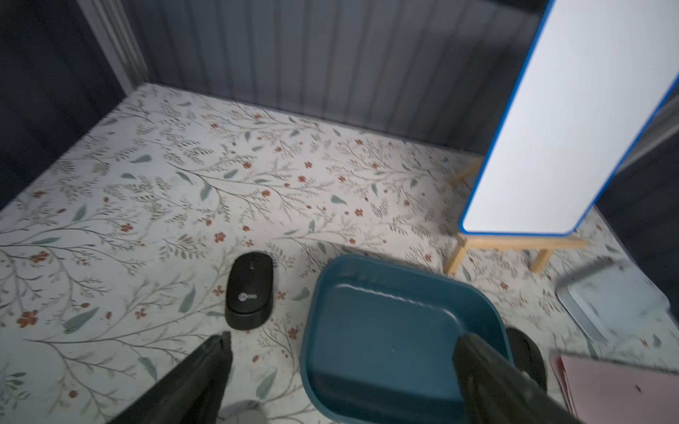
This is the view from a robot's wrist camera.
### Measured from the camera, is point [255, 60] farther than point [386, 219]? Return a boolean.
true

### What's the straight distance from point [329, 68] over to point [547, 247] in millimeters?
approx. 517 millimeters

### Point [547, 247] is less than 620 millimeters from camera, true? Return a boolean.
true

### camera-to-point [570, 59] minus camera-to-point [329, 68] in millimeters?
approx. -271 millimeters

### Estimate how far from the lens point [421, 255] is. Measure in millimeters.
approx. 417 millimeters

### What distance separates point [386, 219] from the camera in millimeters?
approx. 448 millimeters

